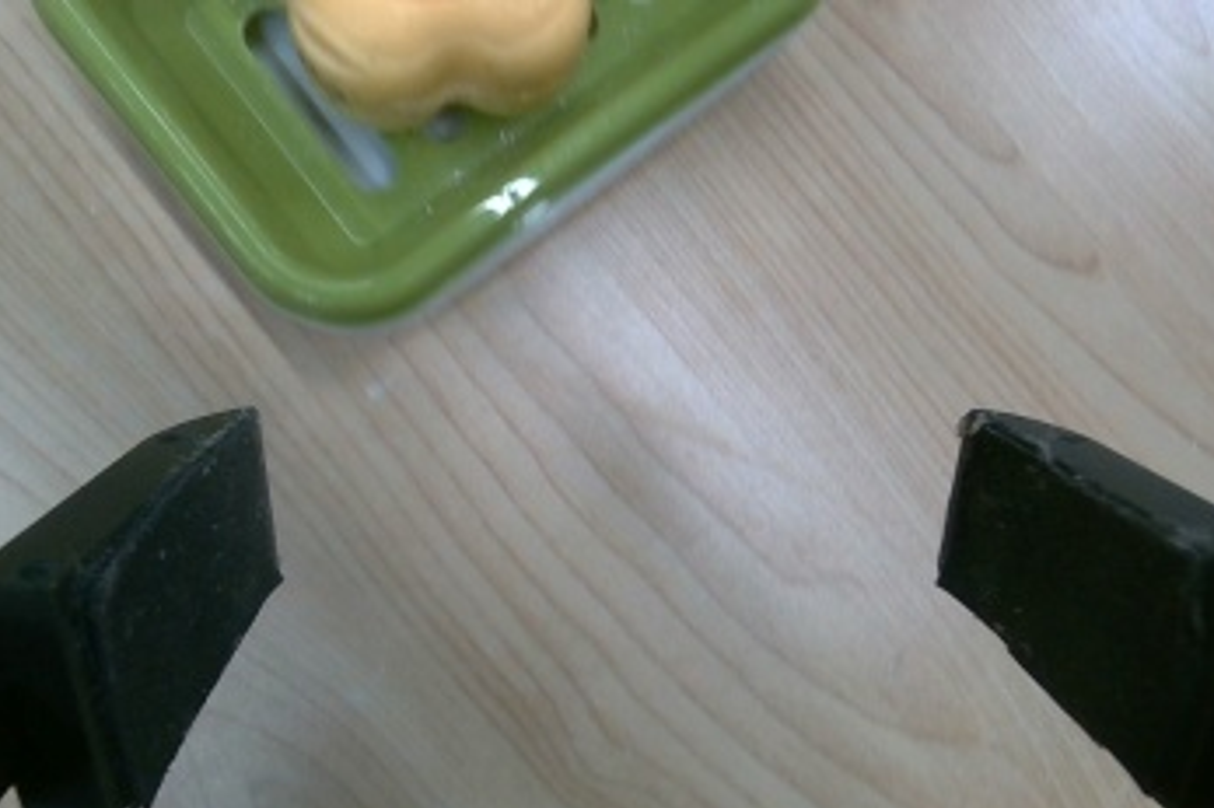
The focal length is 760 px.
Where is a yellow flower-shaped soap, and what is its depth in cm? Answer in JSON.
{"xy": [411, 57], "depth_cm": 13.5}
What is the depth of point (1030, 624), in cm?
7.9
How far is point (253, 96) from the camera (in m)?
0.14
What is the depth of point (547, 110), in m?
0.15
